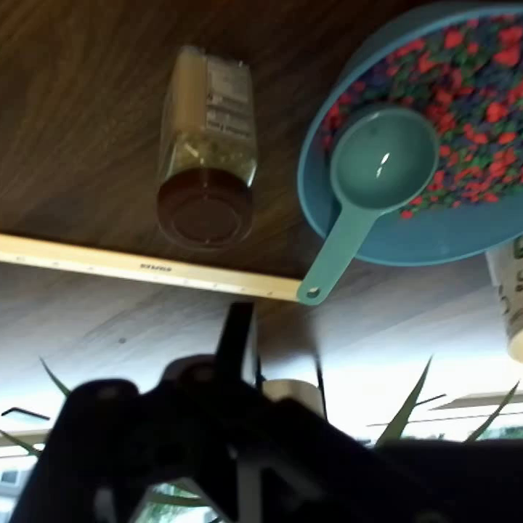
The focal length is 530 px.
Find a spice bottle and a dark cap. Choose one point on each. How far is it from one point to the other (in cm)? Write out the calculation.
Spice bottle: at (207, 128), depth ≈ 23.4 cm
Dark cap: at (203, 195), depth ≈ 22.2 cm
Difference across the image ≈ 3.1 cm
Depth difference = 23.4 - 22.2 = 1.2 cm
Distance = √(difference across the image² + depth difference²) = √(3.1² + 1.2²) = 3.3 cm
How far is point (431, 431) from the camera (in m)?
0.857
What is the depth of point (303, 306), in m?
0.512
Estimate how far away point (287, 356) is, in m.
0.591
